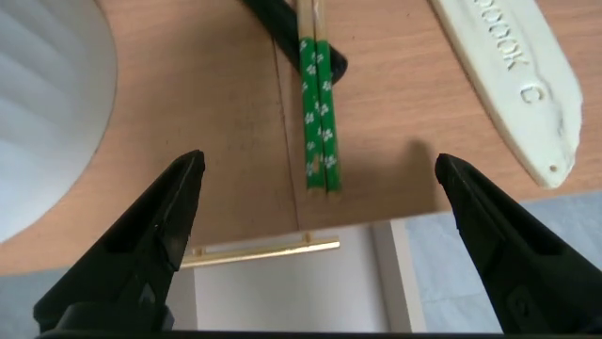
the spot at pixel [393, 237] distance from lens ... 42 centimetres
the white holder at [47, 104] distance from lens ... 12 centimetres
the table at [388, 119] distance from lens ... 17 centimetres
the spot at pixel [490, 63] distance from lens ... 16 centimetres
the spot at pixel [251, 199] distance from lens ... 16 centimetres
